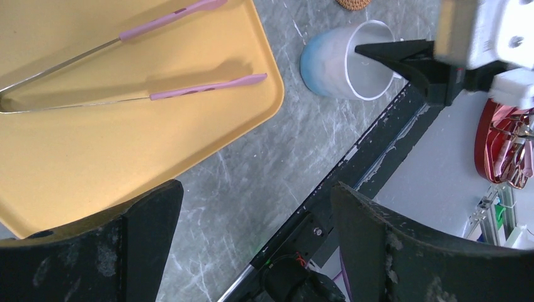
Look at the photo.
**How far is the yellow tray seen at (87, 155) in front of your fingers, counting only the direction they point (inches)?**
roughly 3.2 inches

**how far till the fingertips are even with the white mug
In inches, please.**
roughly 6.8 inches

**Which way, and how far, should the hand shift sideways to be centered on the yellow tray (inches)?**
6.6 inches left

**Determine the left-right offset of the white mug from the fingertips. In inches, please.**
3.4 inches right

